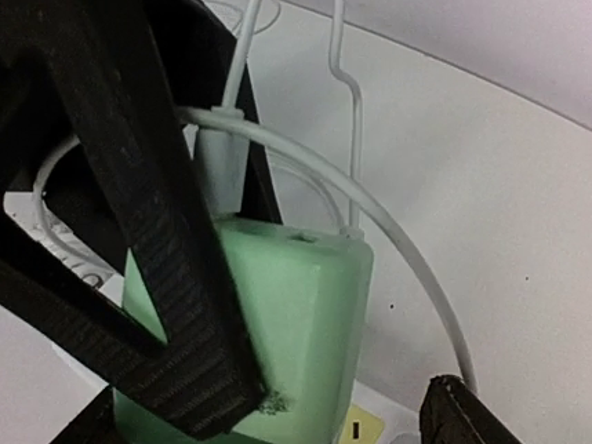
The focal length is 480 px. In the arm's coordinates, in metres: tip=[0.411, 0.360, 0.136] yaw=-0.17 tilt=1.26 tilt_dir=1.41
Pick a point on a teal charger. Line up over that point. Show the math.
Teal charger: pixel (300, 279)
Where the gripper would land: (279, 410)
Error right in the image ≈ 0.005 m
Error up in the image ≈ 0.007 m
Image right, in the arm's axes = (cos(yaw), sin(yaw)) = (cos(-0.17), sin(-0.17)) = (0.986, -0.169)
Image up, in the arm's axes = (-sin(yaw), cos(yaw)) = (0.169, 0.986)
Move = error right × image right + error up × image up = 0.005 × (0.986, -0.169) + 0.007 × (0.169, 0.986) = (0.006, 0.006) m
Target = tip + move = (0.411, 0.360) + (0.006, 0.006) = (0.417, 0.366) m
Length of the move = √(0.006² + 0.006²) = 0.008 m
Lined up before the move (within 0.02 m)? 0.008 < 0.02, so yes
